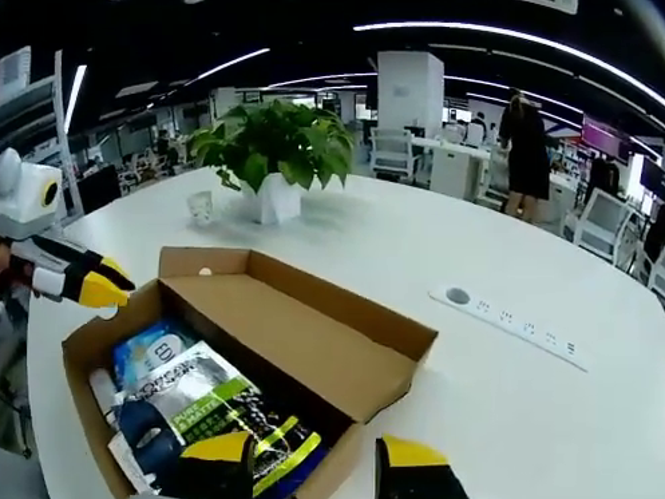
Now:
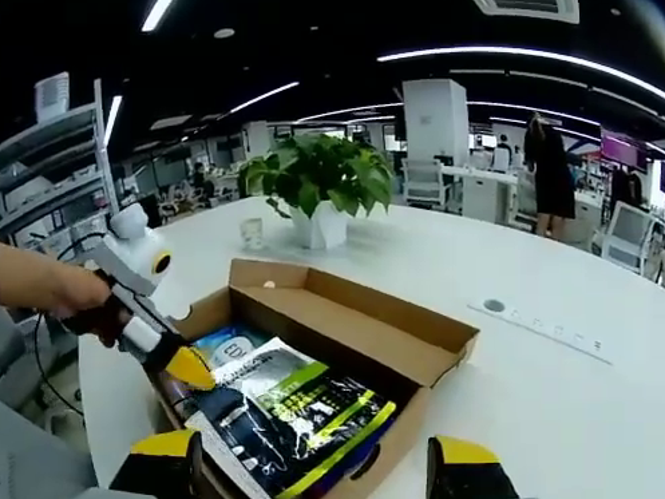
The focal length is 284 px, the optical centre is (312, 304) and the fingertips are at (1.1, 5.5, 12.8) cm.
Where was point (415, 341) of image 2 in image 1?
[365, 343]
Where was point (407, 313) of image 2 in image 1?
[356, 310]
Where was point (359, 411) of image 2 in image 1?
[280, 441]
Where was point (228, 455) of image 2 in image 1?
[143, 483]
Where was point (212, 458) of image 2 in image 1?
[132, 485]
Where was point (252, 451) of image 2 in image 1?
[164, 480]
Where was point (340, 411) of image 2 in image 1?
[258, 439]
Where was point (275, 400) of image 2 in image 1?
[191, 422]
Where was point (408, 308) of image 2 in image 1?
[358, 304]
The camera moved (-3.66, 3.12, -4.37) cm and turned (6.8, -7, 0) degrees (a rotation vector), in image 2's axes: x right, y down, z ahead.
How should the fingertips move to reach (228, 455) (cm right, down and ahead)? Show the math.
In image 1: (143, 483)
Lens distortion: too large to triangulate
Estimated depth ≈ 18.4 cm
Right of the camera ≈ -6.3 cm
Down from the camera ≈ 11.3 cm
Offset = (right, down, depth) − fingertips = (-6.3, 11.3, 18.4) − (1.1, 5.5, 12.8) = (-7.4, 5.8, 5.6) cm
Between the fingers? no
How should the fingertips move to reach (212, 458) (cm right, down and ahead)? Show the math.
In image 1: (132, 485)
Lens distortion: too large to triangulate
Estimated depth ≈ 19.1 cm
Right of the camera ≈ -8.0 cm
Down from the camera ≈ 12.2 cm
Offset = (right, down, depth) − fingertips = (-8.0, 12.2, 19.1) − (1.1, 5.5, 12.8) = (-9.1, 6.7, 6.3) cm
Between the fingers? no
